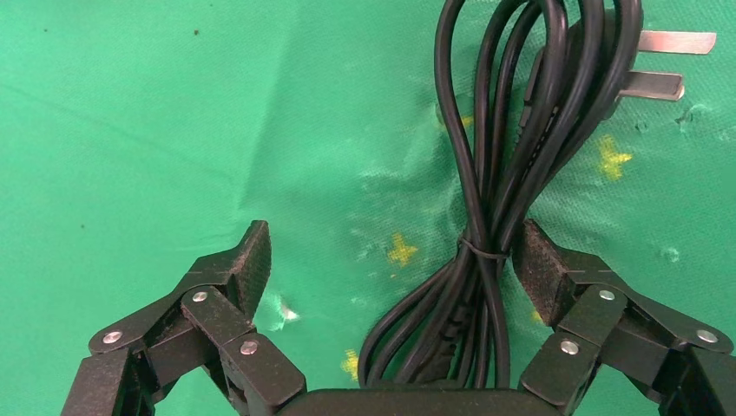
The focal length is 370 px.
<question>Camera distance of pixel column 277, row 145?</question>
<answer>7.0 in</answer>
<question>hey which is further back, pixel column 352, row 312 or pixel column 612, row 155</question>
<answer>Pixel column 352, row 312</answer>
<question>What depth would a depth sensor at the camera report for pixel column 261, row 362?</question>
<answer>3.2 in</answer>
<question>depth of pixel column 371, row 324</question>
<answer>7.1 in</answer>
<question>distance from camera to pixel column 102, row 114?</question>
<answer>8.2 in</answer>
